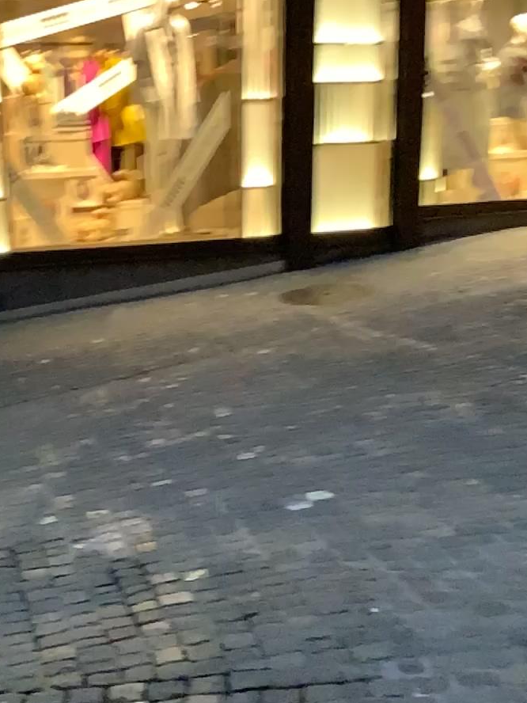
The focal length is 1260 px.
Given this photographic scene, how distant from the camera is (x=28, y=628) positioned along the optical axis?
12.1ft

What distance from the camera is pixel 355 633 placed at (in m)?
3.44

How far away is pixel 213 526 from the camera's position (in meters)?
4.47

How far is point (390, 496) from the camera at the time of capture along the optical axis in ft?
15.0

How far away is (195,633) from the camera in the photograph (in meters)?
3.54
